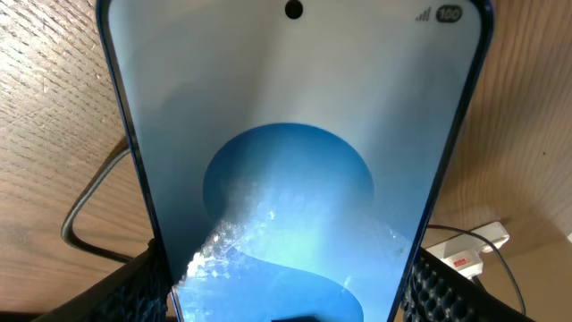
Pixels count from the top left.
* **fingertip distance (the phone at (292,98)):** 6 cm
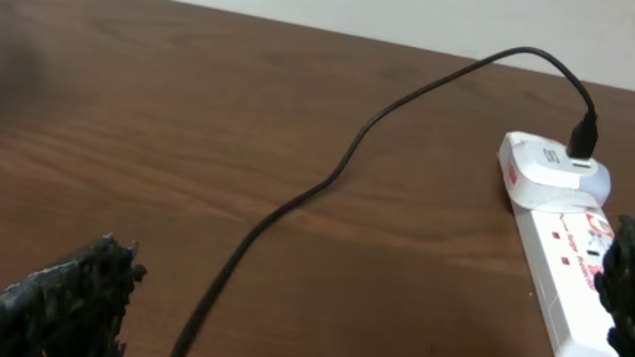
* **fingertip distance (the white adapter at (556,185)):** 27 cm
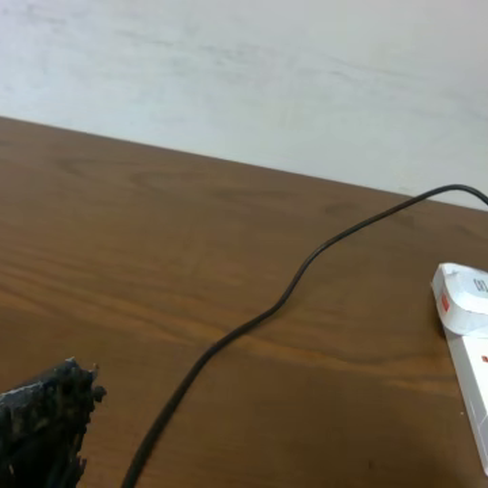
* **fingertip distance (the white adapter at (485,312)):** 27 cm
